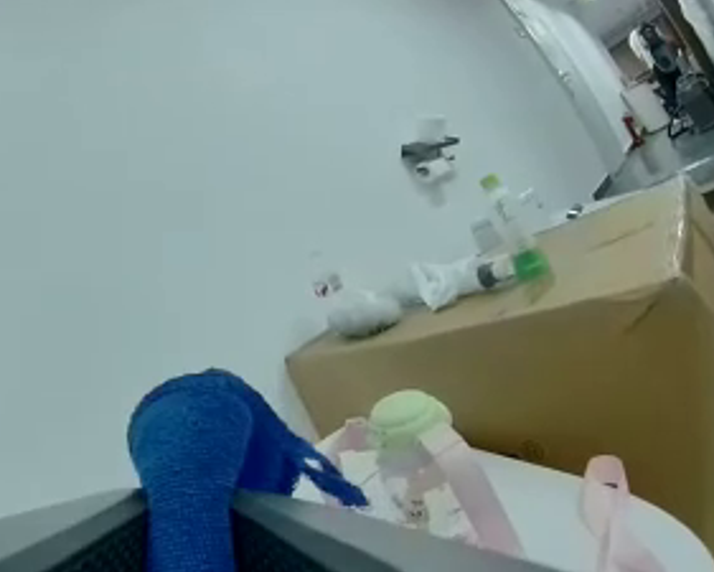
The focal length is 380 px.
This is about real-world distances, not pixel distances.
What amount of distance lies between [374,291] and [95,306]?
0.821 m

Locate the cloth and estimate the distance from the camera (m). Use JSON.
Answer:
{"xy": [194, 527], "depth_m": 0.076}

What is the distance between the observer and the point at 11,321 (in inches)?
23.16

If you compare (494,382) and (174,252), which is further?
(174,252)

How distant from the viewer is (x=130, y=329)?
758mm

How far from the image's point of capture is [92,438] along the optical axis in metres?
0.644

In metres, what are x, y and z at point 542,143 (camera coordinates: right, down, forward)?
(1.233, -0.889, 2.529)

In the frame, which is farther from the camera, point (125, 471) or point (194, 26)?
point (194, 26)

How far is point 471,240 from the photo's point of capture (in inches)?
64.89

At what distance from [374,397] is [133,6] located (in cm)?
142.3

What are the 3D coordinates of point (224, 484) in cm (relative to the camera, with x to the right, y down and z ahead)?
(-3.0, 5.1, 8.7)

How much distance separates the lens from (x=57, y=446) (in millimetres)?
590

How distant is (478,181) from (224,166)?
1229 millimetres

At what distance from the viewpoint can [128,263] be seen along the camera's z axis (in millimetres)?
792

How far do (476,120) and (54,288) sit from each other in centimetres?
206.0

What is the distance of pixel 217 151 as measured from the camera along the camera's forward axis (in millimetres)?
1030

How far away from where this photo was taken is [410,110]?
66.02 inches

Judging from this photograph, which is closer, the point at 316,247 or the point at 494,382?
the point at 494,382
